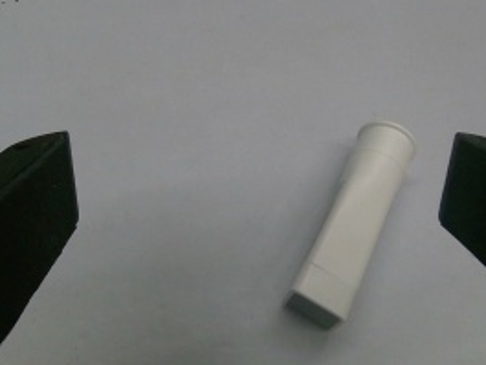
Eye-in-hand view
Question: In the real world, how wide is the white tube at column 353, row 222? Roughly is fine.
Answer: 2 centimeters

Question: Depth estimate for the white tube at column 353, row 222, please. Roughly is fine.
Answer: 15 centimeters

